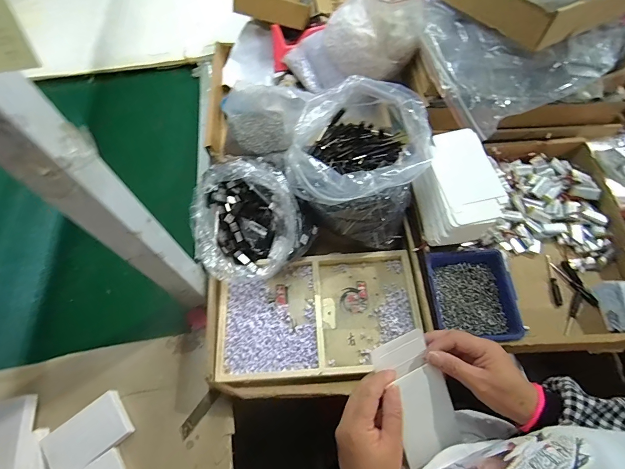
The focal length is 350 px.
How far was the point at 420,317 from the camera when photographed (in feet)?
1.793

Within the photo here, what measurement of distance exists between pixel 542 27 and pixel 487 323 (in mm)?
448

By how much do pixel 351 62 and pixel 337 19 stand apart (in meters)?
0.092

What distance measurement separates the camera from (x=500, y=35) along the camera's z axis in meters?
0.578

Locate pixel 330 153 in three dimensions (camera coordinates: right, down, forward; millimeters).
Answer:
(33, -148, 629)

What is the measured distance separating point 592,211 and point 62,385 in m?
0.930

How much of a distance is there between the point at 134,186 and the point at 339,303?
507 mm

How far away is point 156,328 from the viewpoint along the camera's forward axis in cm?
66.7

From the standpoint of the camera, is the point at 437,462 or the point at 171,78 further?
the point at 171,78

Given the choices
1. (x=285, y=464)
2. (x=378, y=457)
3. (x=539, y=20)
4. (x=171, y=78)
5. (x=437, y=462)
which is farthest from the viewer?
(x=285, y=464)

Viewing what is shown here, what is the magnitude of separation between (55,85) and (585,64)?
3.797ft

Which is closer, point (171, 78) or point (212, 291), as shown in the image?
point (212, 291)

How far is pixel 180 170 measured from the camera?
0.772 m

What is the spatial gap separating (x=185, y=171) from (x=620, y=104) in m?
0.862

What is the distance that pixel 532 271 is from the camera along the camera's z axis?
59.7 cm

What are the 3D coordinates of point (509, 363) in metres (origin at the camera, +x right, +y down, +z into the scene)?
(0.205, 0.134, 0.360)

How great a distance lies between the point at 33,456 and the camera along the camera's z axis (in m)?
0.491

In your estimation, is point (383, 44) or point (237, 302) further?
point (383, 44)

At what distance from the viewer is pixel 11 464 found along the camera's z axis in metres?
0.479

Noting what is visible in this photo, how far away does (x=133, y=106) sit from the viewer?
2.749 feet

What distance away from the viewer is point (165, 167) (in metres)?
0.773

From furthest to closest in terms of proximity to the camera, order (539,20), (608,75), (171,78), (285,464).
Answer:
1. (285,464)
2. (171,78)
3. (608,75)
4. (539,20)

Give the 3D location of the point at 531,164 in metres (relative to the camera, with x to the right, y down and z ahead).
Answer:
(0.414, -0.133, 0.655)
